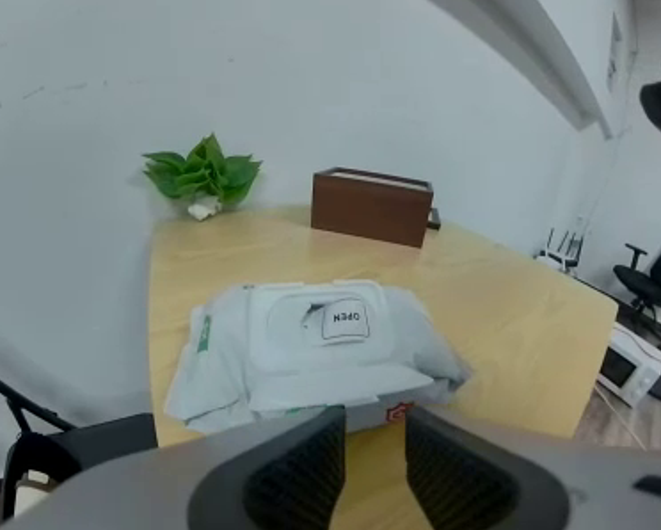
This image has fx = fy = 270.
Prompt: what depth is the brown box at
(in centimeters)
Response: Approximately 44.3 cm.

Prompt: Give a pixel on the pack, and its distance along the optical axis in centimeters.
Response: (315,342), 17.4 cm

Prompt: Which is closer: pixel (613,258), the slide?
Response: I can't find the slide in this picture.

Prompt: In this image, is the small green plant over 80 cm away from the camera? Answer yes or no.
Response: No

